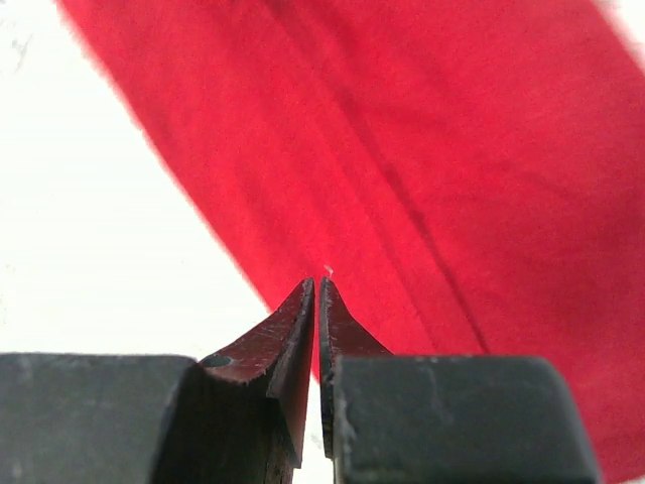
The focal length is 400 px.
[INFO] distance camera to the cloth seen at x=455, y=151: 20.3 centimeters
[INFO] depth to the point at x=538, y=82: 18.3 centimeters
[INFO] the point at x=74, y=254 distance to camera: 31.3 centimeters
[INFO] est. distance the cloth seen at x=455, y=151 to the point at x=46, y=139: 29.1 centimeters
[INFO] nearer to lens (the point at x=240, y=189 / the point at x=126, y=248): The point at x=240, y=189
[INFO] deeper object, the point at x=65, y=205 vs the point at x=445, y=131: The point at x=65, y=205
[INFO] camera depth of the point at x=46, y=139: 29.2 centimeters
